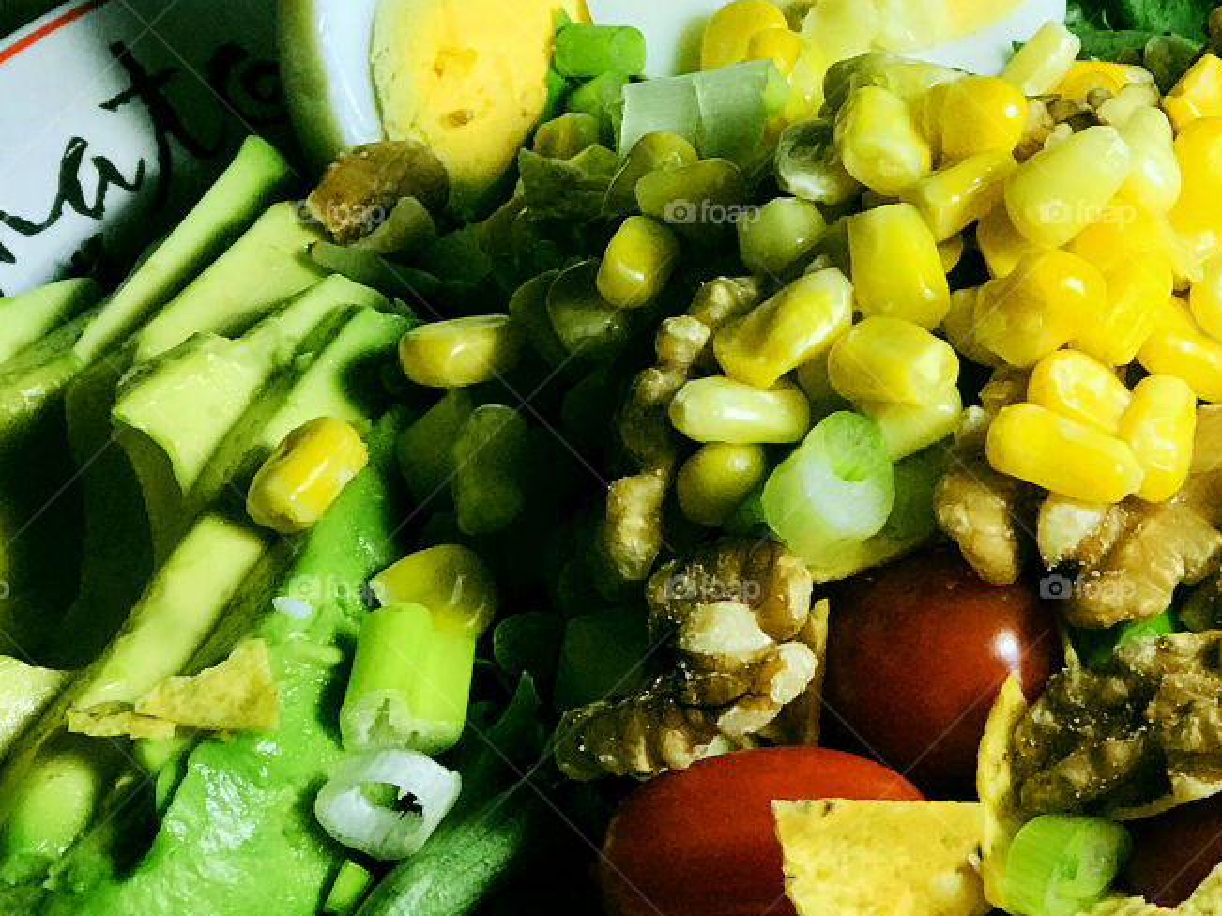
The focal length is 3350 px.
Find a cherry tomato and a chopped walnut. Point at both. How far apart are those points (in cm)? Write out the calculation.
Cherry tomato: pixel (719, 841), depth ~ 29.9 cm
Chopped walnut: pixel (1172, 719), depth ~ 29.6 cm
Gap in the image plane ~ 4.1 cm
Depth gap = 29.9 - 29.6 = 0.3 cm
Straight-line distance = sqrt(gap in the image plane**2 + depth gap**2) = sqrt(4.1**2 + 0.3**2) = 4.1 cm
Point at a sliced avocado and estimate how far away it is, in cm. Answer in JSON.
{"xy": [154, 648], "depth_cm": 31.3}
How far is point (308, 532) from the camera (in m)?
0.318
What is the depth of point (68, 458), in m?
0.344
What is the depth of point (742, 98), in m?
0.343
